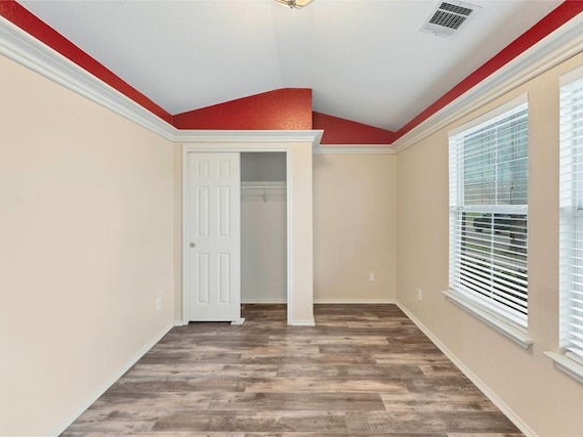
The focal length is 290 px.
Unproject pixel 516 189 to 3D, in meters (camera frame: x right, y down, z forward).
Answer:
(1.47, -0.19, 1.89)

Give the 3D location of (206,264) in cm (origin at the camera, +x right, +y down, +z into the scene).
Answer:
(-101, 55, 353)

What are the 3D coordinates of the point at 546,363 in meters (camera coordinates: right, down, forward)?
(1.39, 0.79, 1.57)

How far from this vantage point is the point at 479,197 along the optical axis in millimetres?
2320

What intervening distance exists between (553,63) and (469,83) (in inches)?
33.2

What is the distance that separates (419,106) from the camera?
3.10 m

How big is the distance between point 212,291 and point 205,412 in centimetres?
166

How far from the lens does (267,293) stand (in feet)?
14.2

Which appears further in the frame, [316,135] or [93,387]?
[316,135]

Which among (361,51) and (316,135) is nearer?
(361,51)

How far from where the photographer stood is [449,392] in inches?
83.1

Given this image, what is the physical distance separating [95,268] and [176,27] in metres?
1.80

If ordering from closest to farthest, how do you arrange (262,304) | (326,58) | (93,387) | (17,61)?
(17,61), (93,387), (326,58), (262,304)

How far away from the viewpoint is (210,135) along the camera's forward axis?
135 inches

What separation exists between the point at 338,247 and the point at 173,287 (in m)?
2.21

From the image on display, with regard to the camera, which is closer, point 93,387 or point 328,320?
point 93,387

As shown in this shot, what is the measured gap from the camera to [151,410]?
2.00 m

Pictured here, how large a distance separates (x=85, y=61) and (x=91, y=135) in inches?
19.8

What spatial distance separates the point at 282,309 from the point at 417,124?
2873mm

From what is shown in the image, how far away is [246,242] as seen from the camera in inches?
170

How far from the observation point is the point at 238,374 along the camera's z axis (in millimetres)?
2416

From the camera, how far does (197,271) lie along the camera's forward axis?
352 cm

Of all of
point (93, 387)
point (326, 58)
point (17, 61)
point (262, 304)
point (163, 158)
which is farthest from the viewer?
point (262, 304)
